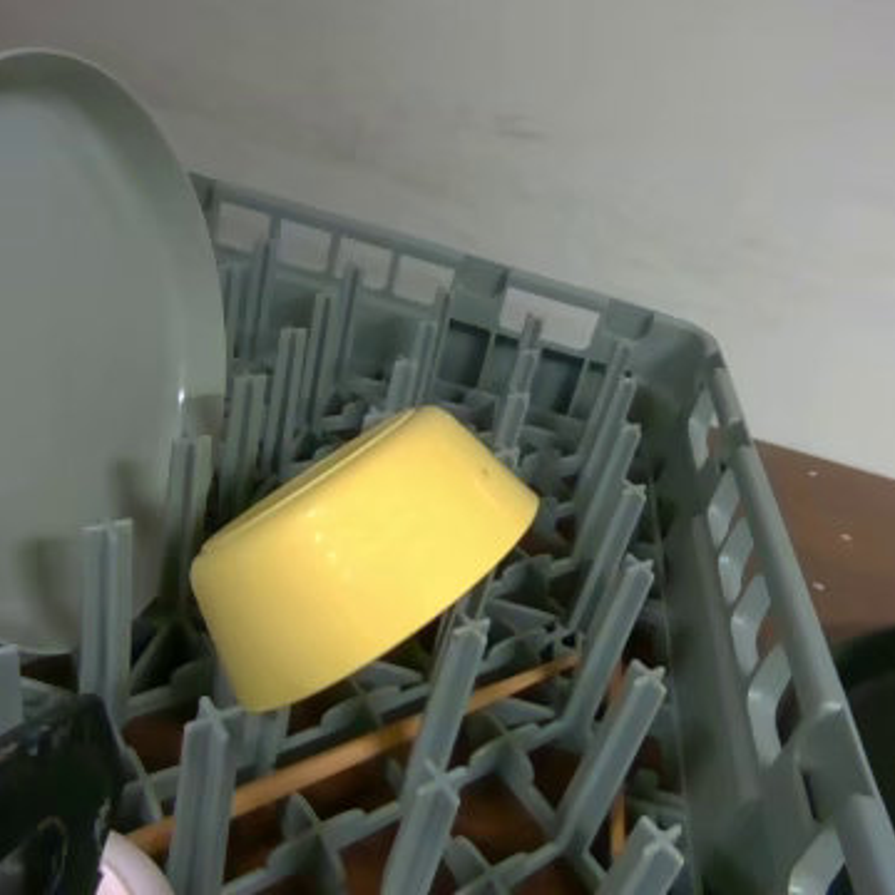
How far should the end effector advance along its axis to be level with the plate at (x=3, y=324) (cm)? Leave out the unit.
17
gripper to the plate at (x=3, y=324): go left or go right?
left
